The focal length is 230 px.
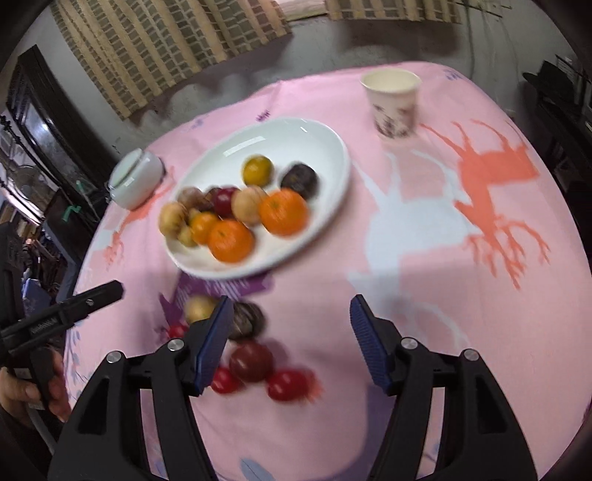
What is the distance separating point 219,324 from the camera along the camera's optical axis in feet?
0.311

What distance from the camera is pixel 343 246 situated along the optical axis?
21.3cm

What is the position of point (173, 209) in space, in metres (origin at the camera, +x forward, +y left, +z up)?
(0.247, 0.146, 0.039)

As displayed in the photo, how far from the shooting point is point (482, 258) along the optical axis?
150 mm

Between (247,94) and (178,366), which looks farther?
(247,94)

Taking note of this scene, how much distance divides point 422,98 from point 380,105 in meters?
0.154

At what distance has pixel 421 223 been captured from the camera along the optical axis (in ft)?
0.625

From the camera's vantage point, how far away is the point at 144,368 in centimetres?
6.1

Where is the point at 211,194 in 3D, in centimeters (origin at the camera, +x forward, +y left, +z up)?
(27.6, 10.6, 6.1)

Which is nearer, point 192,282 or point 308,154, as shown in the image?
point 192,282

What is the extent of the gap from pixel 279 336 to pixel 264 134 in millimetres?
285

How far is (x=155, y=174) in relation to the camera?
393 millimetres

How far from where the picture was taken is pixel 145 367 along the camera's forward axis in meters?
0.062

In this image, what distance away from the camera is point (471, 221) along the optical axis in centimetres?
16.7

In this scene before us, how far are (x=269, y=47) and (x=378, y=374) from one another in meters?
0.994

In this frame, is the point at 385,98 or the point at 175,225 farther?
the point at 175,225

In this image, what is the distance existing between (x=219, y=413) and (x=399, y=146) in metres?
0.360

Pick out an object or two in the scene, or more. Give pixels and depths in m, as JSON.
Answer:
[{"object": "cup", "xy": [394, 104], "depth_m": 0.197}, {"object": "plate", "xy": [296, 137], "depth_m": 0.296}, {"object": "jar", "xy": [135, 181], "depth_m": 0.359}]
